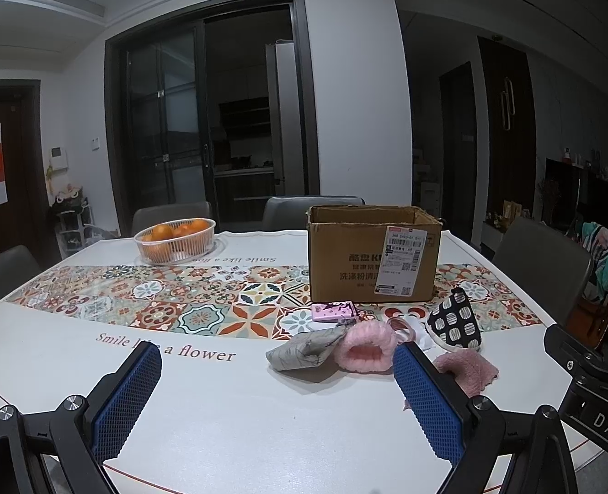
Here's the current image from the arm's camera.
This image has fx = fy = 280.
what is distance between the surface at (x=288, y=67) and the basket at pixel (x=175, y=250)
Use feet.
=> Around 5.0ft
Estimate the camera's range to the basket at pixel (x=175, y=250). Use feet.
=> Around 2.3ft
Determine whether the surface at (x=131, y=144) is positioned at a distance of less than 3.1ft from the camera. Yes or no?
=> No
